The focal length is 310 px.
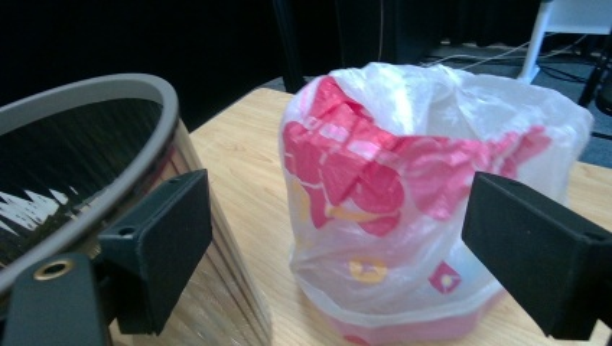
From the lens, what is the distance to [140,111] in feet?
0.760

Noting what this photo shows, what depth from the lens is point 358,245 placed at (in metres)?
0.237

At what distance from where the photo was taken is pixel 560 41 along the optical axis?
1663 mm

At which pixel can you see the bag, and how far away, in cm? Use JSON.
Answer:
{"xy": [426, 188], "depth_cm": 20.8}

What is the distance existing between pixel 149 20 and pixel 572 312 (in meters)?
1.377

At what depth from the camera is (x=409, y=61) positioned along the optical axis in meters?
1.717

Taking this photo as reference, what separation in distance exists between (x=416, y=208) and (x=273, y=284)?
0.719 ft

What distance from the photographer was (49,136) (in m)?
0.246

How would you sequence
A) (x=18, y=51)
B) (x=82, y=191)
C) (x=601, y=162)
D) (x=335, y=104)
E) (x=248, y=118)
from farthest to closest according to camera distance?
(x=601, y=162) > (x=18, y=51) > (x=248, y=118) > (x=82, y=191) > (x=335, y=104)

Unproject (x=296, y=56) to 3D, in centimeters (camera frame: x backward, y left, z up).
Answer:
(-161.0, 4.5, 59.5)

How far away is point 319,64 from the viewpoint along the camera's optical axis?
5.477ft

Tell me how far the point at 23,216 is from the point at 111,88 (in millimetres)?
125

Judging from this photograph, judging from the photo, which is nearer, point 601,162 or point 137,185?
point 137,185

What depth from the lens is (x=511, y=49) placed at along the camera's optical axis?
1.823 meters

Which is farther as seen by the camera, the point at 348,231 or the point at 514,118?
the point at 514,118

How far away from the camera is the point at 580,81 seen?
1.509m

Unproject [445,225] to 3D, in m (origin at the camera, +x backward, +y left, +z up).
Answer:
(-0.225, -0.101, -0.038)

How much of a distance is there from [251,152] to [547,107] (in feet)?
1.420
